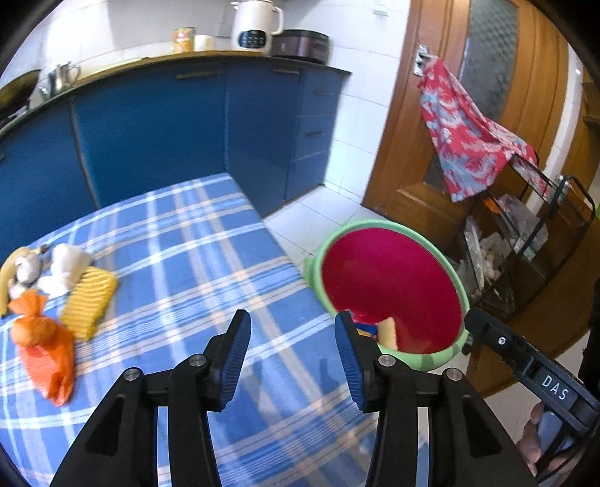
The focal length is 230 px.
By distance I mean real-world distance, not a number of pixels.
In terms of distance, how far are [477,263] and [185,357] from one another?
2.944 ft

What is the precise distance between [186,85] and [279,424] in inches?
29.32

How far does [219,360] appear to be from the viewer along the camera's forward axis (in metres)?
0.08

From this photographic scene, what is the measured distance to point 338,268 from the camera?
39.1cm

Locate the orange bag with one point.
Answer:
(44,348)

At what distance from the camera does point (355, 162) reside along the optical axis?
1.27 metres

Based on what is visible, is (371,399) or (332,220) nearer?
(371,399)

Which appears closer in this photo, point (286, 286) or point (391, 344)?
point (286, 286)

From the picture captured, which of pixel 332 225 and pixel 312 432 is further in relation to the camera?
pixel 332 225

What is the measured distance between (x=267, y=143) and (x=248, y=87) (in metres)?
0.27

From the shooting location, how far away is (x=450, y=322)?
286 millimetres

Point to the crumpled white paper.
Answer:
(65, 269)

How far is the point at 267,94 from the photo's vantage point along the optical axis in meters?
0.71

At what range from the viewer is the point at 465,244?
734mm

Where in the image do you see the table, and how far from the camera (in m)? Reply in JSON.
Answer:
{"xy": [194, 239], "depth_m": 0.268}

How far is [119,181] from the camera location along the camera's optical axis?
473mm

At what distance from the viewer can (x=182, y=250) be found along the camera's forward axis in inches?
10.03

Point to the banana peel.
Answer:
[12,274]

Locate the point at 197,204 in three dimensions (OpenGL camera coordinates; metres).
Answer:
(-0.148, 0.078, -0.322)

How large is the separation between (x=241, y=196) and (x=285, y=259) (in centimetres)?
14.9

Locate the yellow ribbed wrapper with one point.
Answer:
[88, 299]

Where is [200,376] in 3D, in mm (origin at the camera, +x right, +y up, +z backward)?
(-33, -42, -68)
